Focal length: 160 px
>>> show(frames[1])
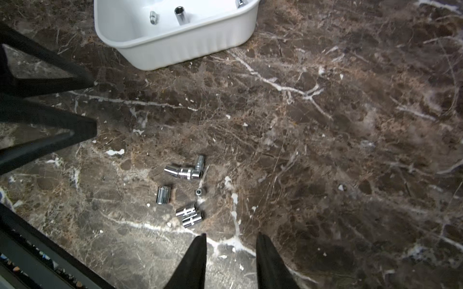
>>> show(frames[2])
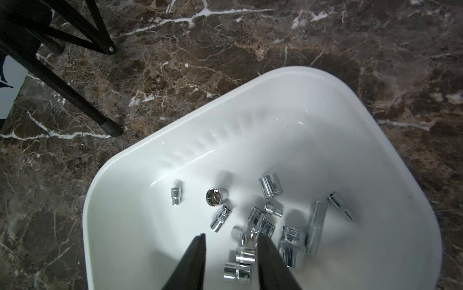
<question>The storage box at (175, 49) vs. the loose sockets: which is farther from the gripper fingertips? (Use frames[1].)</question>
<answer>the storage box</answer>
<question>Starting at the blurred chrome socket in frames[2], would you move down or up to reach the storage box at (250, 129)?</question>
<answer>up</answer>
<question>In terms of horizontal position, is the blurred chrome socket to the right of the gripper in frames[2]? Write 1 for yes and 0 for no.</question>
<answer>1</answer>
